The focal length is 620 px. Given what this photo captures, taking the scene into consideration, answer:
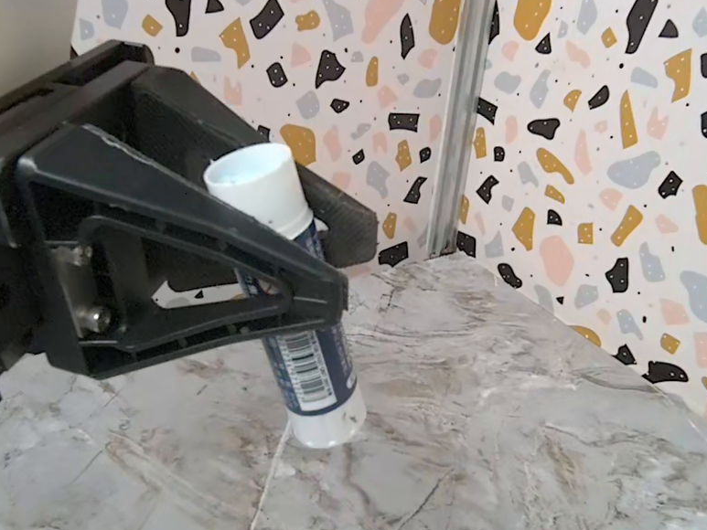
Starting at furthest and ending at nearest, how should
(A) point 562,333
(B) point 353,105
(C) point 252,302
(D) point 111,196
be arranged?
(B) point 353,105 → (A) point 562,333 → (C) point 252,302 → (D) point 111,196

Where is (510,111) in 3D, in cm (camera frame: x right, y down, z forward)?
(21.3, -19.2, 83.9)

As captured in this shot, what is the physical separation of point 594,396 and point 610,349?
0.121 m

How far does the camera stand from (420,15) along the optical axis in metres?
0.814

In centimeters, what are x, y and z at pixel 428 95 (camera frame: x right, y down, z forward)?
(10.5, -21.9, 87.1)

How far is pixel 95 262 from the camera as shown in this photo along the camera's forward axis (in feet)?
0.540

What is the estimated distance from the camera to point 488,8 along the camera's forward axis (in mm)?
832

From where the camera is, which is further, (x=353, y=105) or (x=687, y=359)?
(x=353, y=105)

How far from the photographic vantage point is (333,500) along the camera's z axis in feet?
1.659

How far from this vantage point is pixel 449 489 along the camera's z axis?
527 millimetres

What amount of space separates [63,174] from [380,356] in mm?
566

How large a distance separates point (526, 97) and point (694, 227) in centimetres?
27.0

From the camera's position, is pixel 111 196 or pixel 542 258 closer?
pixel 111 196

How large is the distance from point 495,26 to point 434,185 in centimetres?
22.3

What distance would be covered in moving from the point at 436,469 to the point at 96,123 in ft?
1.498

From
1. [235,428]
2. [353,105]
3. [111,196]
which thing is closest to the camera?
[111,196]

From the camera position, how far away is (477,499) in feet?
1.710

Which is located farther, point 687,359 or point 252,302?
point 687,359

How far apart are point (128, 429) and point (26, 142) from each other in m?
0.463

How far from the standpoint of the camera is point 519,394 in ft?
2.131

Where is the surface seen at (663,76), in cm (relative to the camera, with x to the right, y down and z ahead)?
(33.0, -18.6, 65.8)

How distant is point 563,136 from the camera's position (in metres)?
0.775

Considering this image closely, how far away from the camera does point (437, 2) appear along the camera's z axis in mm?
821
